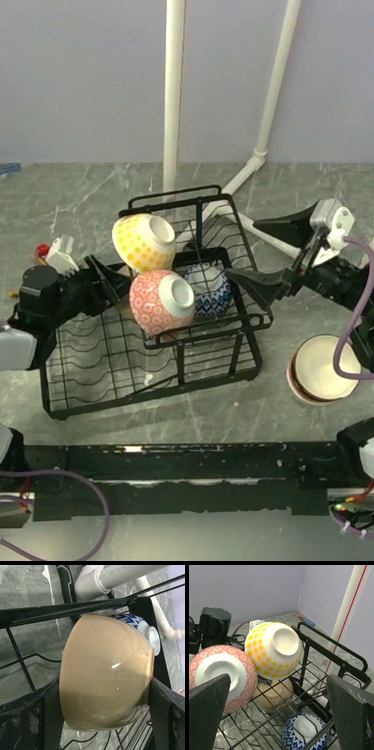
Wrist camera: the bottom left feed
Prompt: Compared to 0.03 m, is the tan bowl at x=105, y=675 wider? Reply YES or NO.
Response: YES

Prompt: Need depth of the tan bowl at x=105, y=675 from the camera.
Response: 0.115 m

